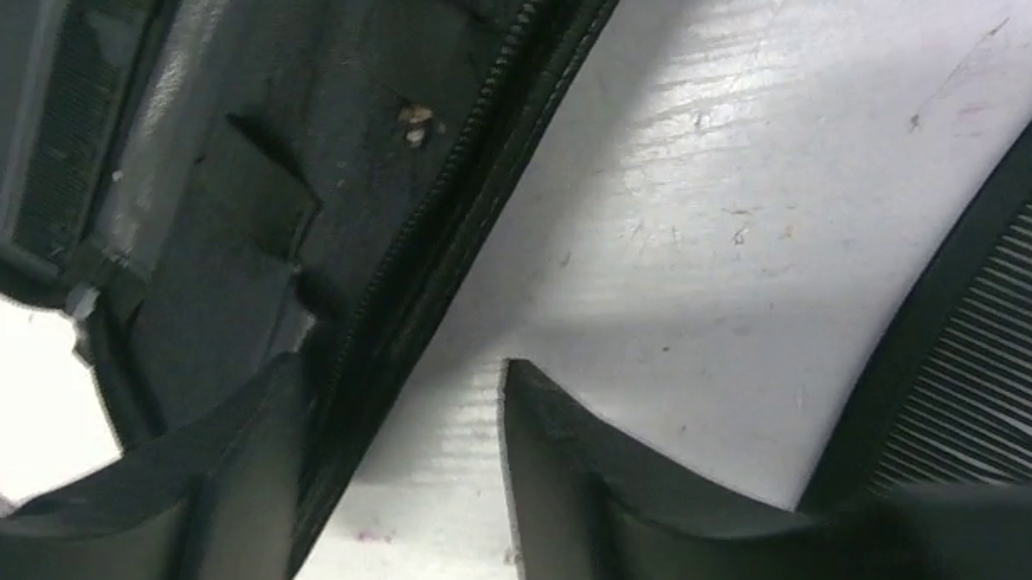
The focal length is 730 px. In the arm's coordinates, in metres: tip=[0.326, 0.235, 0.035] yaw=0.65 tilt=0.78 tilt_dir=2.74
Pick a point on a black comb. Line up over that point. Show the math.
Black comb: at (994, 382)
Where the gripper would land: (423, 356)
Offset right in the picture ≈ 0.106 m
Offset up in the picture ≈ 0.004 m
Picture right, in the arm's axes = (cos(yaw), sin(yaw)) = (cos(0.65), sin(0.65)) = (0.796, 0.605)
Picture up, in the arm's axes = (-sin(yaw), cos(yaw)) = (-0.605, 0.796)
Move = offset right × picture right + offset up × picture up = 0.106 × (0.796, 0.605) + 0.004 × (-0.605, 0.796) = (0.082, 0.067) m
Target = tip + move = (0.326, 0.235) + (0.082, 0.067) = (0.408, 0.302) m
Length of the move = √(0.082² + 0.067²) = 0.106 m
Lined up before the move (within 0.02 m)? 0.106 ≥ 0.02, so no
